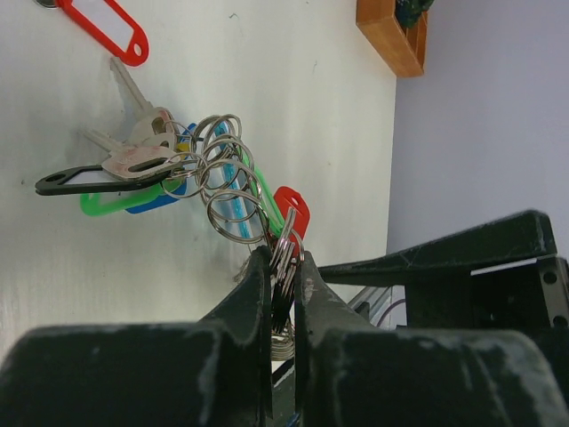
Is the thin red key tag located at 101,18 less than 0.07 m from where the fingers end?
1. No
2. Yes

1

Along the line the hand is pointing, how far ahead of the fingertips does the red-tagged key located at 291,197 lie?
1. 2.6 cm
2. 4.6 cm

1

